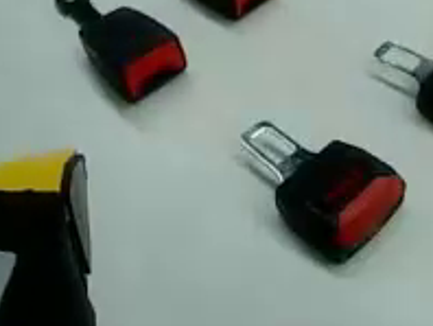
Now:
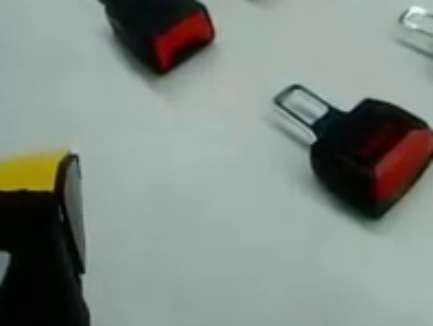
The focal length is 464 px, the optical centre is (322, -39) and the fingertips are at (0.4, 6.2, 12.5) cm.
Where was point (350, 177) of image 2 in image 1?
[315, 223]
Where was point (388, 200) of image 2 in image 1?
[353, 245]
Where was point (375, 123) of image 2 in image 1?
[341, 167]
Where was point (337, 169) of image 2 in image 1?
[303, 213]
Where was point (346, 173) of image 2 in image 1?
[311, 218]
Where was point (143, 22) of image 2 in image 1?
[114, 50]
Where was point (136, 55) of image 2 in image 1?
[108, 81]
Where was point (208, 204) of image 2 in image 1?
[173, 242]
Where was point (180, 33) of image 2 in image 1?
[151, 62]
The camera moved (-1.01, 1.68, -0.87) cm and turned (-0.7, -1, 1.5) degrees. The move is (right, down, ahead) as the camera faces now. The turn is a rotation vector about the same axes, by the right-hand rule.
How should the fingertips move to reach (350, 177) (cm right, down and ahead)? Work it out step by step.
Match in image 1: (315, 223)
Lens distortion: too large to triangulate
Estimated depth ≈ 19.5 cm
Right of the camera ≈ 1.3 cm
Down from the camera ≈ 9.9 cm
From the fingertips = (right, down, depth) − fingertips = (1.3, 9.9, 19.5) − (0.4, 6.2, 12.5) = (0.9, 3.7, 7.0) cm
Between the fingers? no
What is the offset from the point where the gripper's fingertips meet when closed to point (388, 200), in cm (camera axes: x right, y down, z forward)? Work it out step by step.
Match in image 1: (353, 245)
Lens distortion: too large to triangulate
Estimated depth ≈ 19.3 cm
Right of the camera ≈ 3.1 cm
Down from the camera ≈ 11.1 cm
From the fingertips = (right, down, depth) − fingertips = (3.1, 11.1, 19.3) − (0.4, 6.2, 12.5) = (2.7, 4.9, 6.8) cm
Between the fingers? no
